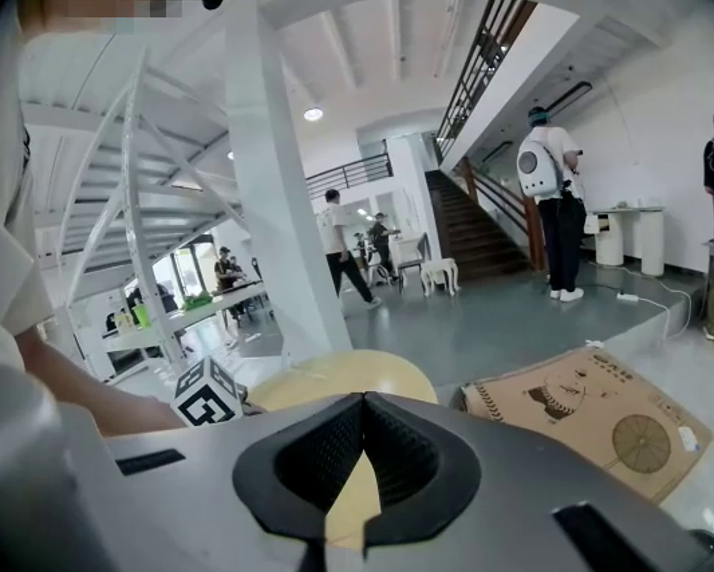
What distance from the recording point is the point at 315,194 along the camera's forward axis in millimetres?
5388

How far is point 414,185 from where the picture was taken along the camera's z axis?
2.56m

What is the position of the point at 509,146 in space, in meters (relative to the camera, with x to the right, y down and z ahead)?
(3.034, -2.858, 2.989)

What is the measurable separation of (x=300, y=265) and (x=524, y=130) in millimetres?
4515

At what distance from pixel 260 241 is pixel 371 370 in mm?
668

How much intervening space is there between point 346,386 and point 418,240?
2692mm

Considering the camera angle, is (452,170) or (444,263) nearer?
(444,263)

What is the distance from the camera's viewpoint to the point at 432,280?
2.61 meters

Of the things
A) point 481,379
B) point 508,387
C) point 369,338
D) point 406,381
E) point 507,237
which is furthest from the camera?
point 507,237

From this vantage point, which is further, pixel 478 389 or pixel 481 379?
pixel 481 379

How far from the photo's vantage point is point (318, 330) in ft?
2.79

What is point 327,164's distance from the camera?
16.855ft

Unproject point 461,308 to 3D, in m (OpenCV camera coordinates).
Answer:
(1.046, 0.228, 1.874)

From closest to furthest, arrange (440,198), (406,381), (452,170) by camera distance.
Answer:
(406,381) < (440,198) < (452,170)

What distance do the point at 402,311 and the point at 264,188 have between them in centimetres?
187.0

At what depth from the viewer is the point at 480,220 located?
3317mm

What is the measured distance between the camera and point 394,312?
7.475 feet

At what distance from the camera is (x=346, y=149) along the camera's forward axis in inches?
196.45

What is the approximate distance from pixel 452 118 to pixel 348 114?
8.791ft

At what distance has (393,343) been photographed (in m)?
1.64

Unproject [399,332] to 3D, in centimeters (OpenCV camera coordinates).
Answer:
(38.7, 42.8, 178.7)

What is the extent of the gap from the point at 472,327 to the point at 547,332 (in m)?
0.57

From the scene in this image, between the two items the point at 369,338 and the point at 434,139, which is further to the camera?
the point at 434,139
